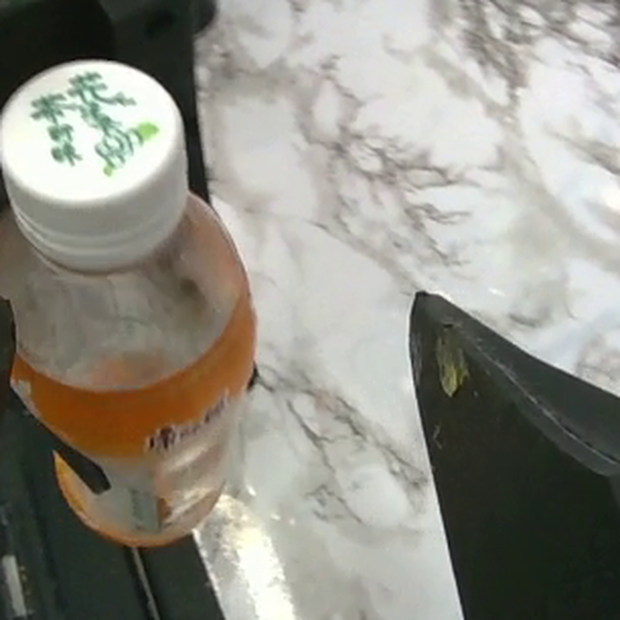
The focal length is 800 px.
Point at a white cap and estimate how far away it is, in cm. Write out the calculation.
Position in the image: (90, 150)
Endpoints: (70, 63), (121, 265)
Size in pixels = √((121 − 70)² + (265 − 63)²) = 208 px
Real size ≈ 3.4 cm
Distance from the camera = focal length × real size / size in pixels = 800 × 3.4 / 208 = 13.1 cm
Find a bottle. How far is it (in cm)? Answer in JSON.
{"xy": [118, 268], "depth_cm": 13.7}
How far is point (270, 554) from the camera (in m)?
0.390
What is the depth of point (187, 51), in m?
0.186
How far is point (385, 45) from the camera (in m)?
0.554
